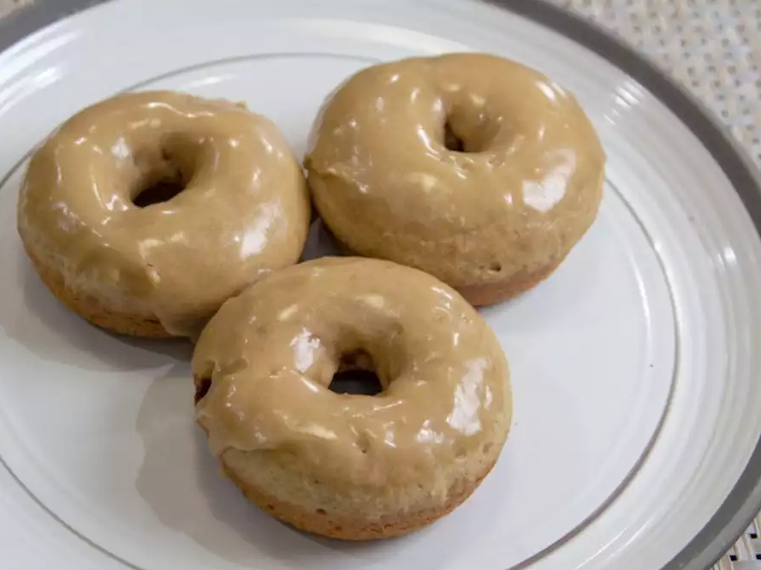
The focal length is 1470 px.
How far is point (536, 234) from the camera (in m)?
0.401
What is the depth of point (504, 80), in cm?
42.2
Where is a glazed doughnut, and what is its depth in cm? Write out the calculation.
Pixel: (341, 430)
Opposite edges: (193, 365), (508, 426)
Size in pixels = √((508 − 193)² + (426 − 365)²) = 321 px
Actual size ≈ 8.0 cm
Depth = focal length × actual size ÷ size in pixels = 1470 × 8.0 ÷ 321 = 36.6 cm
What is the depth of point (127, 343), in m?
0.406
